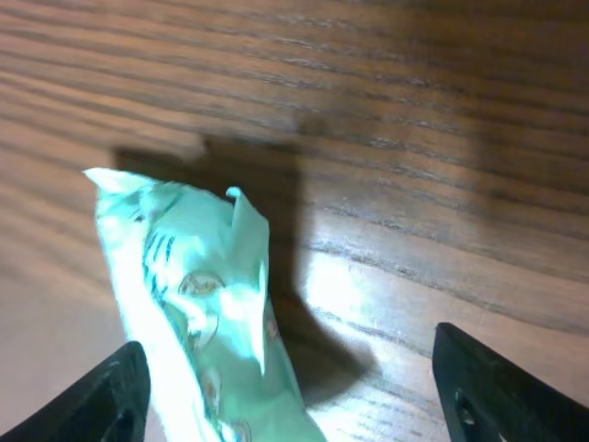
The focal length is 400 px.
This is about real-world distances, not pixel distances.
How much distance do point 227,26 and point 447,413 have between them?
0.399 feet

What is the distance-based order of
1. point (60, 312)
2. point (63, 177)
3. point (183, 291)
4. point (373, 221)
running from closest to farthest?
point (183, 291), point (373, 221), point (63, 177), point (60, 312)

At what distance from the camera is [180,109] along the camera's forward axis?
0.446ft

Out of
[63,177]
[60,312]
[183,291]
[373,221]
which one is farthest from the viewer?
[60,312]

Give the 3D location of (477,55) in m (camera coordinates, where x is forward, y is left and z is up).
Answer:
(0.111, -0.050, 0.045)

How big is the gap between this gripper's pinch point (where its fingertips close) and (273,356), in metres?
0.034

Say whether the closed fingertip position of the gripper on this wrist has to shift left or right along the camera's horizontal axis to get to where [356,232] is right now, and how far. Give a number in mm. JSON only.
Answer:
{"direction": "right", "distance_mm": 25}

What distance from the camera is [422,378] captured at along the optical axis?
14.3 centimetres

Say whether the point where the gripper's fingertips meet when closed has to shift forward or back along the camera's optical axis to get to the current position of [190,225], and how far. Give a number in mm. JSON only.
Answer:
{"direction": "forward", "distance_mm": 19}

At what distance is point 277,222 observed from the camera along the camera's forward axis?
5.49 inches

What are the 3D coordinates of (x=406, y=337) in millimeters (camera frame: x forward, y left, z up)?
(140, -39, -40)

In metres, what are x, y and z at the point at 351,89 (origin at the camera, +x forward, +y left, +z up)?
(0.121, -0.017, 0.040)

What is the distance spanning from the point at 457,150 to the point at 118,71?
0.116 m

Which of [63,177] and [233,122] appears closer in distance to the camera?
[233,122]

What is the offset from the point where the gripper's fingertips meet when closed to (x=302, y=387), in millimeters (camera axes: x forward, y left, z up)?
(63, -7, -31)

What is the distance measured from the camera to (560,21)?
104 millimetres

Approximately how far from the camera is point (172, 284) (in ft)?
0.359

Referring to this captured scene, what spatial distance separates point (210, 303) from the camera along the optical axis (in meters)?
0.113

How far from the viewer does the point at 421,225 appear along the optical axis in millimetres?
128

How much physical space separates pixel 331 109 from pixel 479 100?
0.042 m

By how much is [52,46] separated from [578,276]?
7.56 inches

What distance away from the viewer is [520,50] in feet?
0.354

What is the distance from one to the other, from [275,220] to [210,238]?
1.21 inches

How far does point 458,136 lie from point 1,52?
0.168 m

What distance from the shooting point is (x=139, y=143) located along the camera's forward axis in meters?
0.144

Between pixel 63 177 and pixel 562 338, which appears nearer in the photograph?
pixel 562 338
